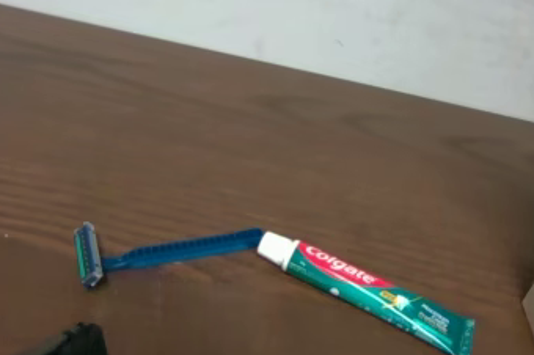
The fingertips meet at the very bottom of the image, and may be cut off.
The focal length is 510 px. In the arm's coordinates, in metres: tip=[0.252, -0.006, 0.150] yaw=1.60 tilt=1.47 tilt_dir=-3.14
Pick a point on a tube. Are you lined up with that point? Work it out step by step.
Tube: at (368, 291)
Going straight down, the gripper lands: below the image
Error right in the image ≈ 0.056 m
Error up in the image ≈ 0.164 m
Image right, in the arm's axes = (cos(yaw), sin(yaw)) = (cos(1.60), sin(1.60)) = (-0.029, 1.000)
Image up, in the arm's axes = (-sin(yaw), cos(yaw)) = (-1.000, -0.029)
Move = error right × image right + error up × image up = 0.056 × (-0.029, 1.000) + 0.164 × (-1.000, -0.029) = (-0.166, 0.051) m
Goal = tip + move = (0.252, -0.006) + (-0.166, 0.051) = (0.086, 0.045) m
Length of the move = √((-0.166)² + 0.051²) = 0.174 m
Lined up (within 0.02 m)? 0.174 ≥ 0.02, so no
